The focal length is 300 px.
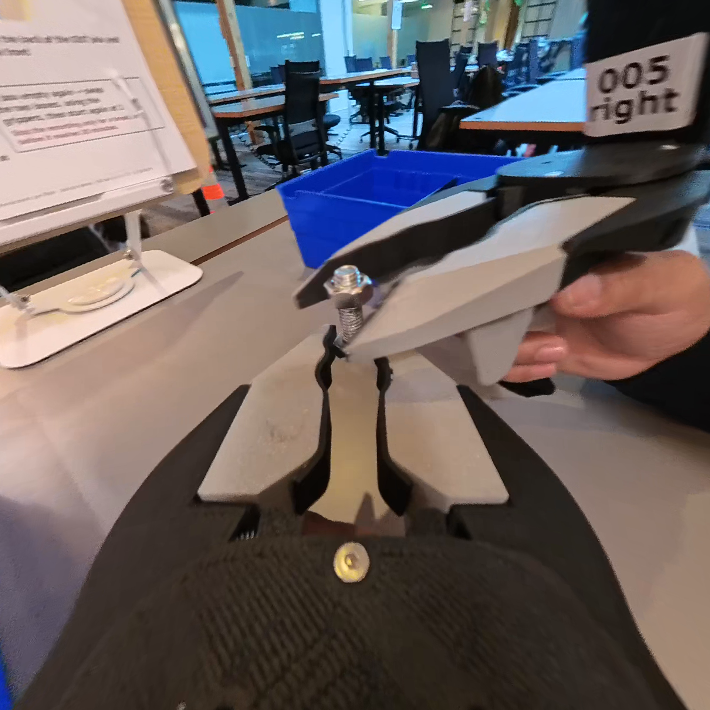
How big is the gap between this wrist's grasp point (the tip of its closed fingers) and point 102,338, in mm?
330

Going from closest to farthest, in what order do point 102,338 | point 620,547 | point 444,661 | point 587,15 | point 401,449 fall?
1. point 444,661
2. point 401,449
3. point 587,15
4. point 620,547
5. point 102,338

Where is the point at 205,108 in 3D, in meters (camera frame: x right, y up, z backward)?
(-0.349, 0.575, -0.695)

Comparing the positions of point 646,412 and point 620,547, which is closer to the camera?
point 620,547

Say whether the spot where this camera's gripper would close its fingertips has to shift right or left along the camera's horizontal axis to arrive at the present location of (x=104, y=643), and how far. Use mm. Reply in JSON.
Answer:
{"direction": "left", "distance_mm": 34}

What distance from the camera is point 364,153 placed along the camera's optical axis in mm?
445

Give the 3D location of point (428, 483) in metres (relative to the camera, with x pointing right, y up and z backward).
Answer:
(0.016, -0.028, -0.066)

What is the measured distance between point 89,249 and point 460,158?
60.66 inches

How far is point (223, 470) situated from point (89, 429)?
25.8 cm

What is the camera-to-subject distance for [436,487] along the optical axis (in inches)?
2.57

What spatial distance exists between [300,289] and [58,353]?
0.358 m

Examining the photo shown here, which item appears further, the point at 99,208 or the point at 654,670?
the point at 99,208

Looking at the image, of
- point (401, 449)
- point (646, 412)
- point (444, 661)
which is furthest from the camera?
point (646, 412)

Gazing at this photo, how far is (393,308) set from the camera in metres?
0.083

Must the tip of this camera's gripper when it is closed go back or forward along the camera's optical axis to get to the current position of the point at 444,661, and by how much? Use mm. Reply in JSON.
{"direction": "back", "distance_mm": 113}

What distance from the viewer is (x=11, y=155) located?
0.238 m

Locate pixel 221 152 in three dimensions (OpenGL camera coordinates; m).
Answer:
(-2.042, 3.087, -4.550)

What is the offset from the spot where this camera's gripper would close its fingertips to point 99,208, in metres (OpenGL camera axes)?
(-0.236, 0.121, -0.123)

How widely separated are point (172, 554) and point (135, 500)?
16mm

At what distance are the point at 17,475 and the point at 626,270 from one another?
0.379 m

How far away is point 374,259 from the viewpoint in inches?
4.85

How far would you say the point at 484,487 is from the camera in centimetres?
6.6

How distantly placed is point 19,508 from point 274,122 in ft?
10.950

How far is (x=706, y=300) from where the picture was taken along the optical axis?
127 millimetres

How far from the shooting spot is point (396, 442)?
2.98 inches

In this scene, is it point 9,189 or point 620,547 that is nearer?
point 620,547

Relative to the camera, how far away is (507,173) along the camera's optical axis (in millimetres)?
138
